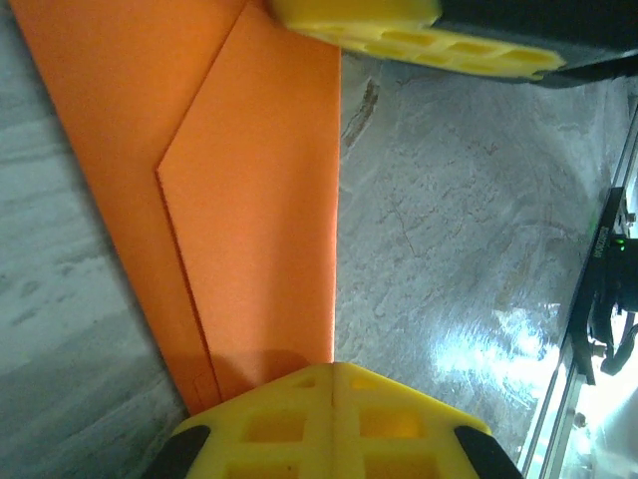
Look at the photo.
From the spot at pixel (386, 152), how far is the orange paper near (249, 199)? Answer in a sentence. From the spot at pixel (386, 152) to the orange paper near (249, 199) it is 54 millimetres.
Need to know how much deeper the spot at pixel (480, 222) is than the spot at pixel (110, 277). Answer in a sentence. In this image, the spot at pixel (480, 222) is behind the spot at pixel (110, 277) by roughly 101 millimetres.
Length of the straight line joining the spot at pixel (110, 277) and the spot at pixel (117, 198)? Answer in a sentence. In the real scene, the spot at pixel (110, 277) and the spot at pixel (117, 198) are separated by 13 millimetres, point to point.
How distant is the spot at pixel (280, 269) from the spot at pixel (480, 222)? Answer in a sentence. distance from the spot at pixel (480, 222) to the spot at pixel (280, 269) is roughly 111 millimetres
